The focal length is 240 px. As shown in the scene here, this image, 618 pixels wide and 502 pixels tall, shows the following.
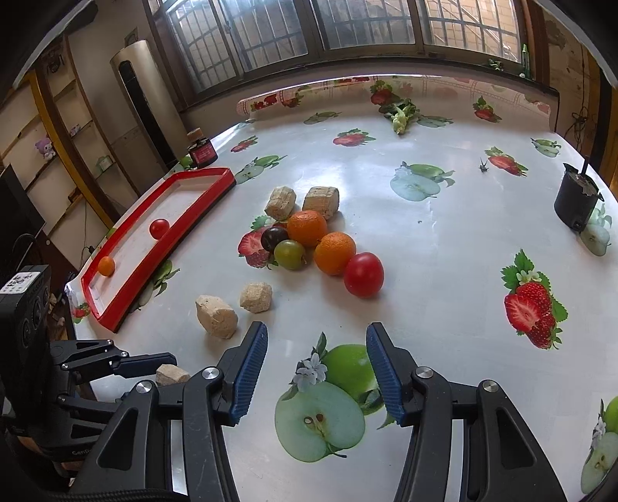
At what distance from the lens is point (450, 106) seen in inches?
16.06

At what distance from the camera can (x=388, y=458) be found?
0.105 m

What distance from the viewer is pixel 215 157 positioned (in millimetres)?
483

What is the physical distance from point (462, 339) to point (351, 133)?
1.304 ft

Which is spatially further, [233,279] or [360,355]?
[233,279]

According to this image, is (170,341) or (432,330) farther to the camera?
(170,341)

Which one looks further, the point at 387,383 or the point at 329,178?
the point at 329,178

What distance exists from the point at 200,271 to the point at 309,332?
0.492 feet

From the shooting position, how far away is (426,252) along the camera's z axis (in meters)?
0.194

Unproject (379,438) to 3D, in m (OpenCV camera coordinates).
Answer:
(0.040, 0.106, 0.115)

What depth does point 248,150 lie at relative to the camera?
0.456 meters

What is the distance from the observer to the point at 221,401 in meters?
0.064

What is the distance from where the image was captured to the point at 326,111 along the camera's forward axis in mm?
534

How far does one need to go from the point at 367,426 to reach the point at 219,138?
0.709 metres

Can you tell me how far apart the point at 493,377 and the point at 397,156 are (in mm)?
301

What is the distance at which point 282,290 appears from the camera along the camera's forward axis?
0.668 ft

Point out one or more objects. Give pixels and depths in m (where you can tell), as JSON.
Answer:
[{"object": "black pot", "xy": [578, 202]}, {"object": "red tomato", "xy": [364, 274], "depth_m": 0.164}, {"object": "small orange", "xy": [106, 265]}, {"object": "red tray", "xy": [127, 305], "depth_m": 0.227}, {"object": "pale block", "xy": [171, 374], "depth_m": 0.149}]

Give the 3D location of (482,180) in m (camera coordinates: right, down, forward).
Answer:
(0.217, -0.111, 0.238)
